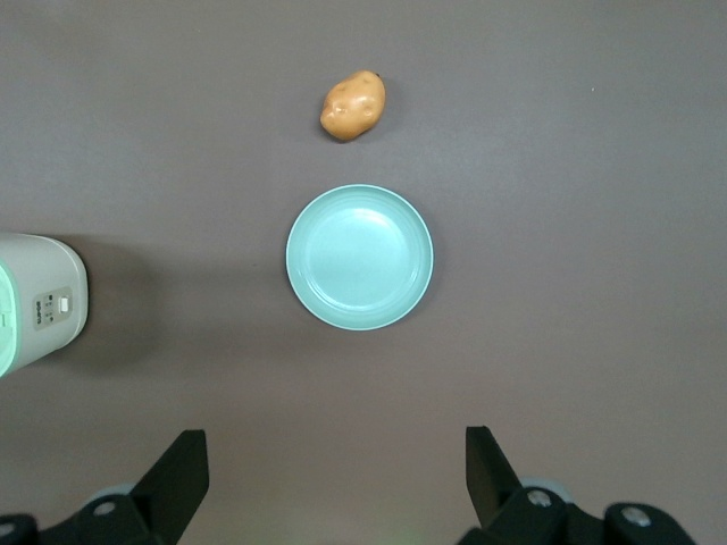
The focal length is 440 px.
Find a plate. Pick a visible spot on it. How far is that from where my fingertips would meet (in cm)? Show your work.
Where the fingertips would meet: at (341, 423), depth ≈ 15.5 cm
Plate: at (359, 254), depth ≈ 60.0 cm
Forward = object depth − fingertip depth = 60.0 − 15.5 = 44.5 cm
Right of the fingertips ≈ -0.3 cm
Down from the fingertips ≈ -7.9 cm
Straight-line distance = √(forward² + right² + down²) = √(44.5² + (-0.3)² + (-7.9)²) = 45.2 cm
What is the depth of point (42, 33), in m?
0.56
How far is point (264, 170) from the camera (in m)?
0.59
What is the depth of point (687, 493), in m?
0.67
